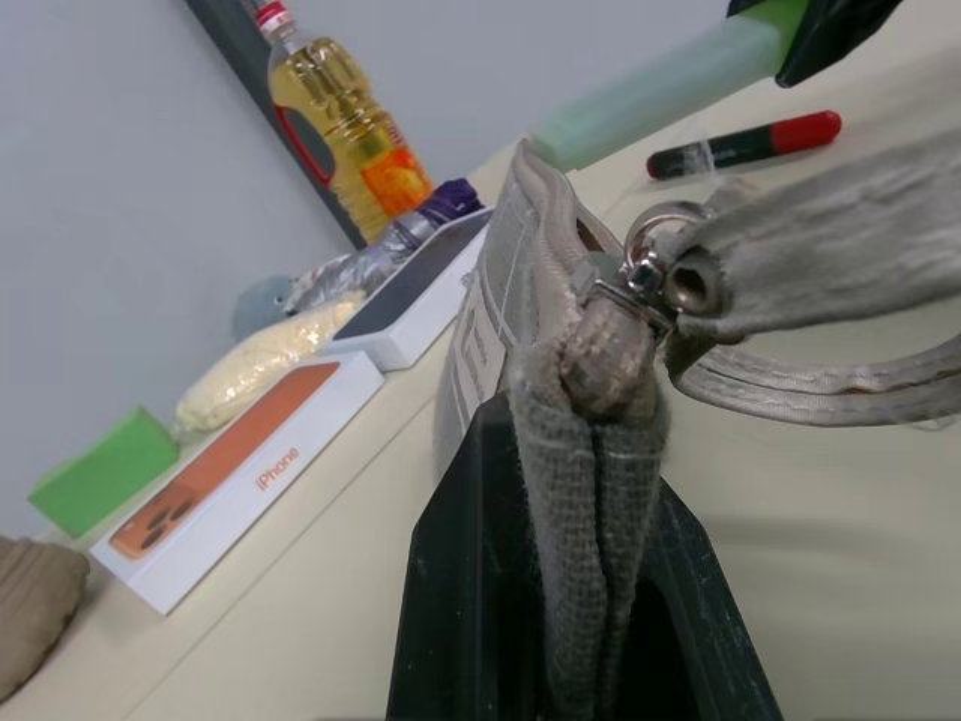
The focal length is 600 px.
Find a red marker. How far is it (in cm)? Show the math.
Pixel: (742, 144)
Opposite edges: (648, 169), (841, 124)
Size in pixels = sqrt((841 - 648)^2 + (169 - 124)^2) = 198 px
Actual size: about 11.8 cm
Depth = focal length * actual size / size in pixels = 600 * 11.8 / 198 = 35.8 cm
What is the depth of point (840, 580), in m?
0.121
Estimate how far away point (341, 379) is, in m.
0.351
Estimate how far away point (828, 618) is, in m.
0.116
